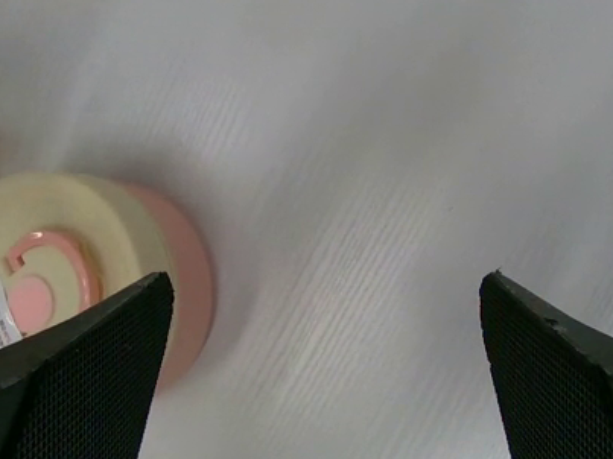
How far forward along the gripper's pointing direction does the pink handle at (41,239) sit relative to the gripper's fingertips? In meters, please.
Approximately 0.071 meters
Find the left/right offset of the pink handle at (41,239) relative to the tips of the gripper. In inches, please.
4.8 inches left
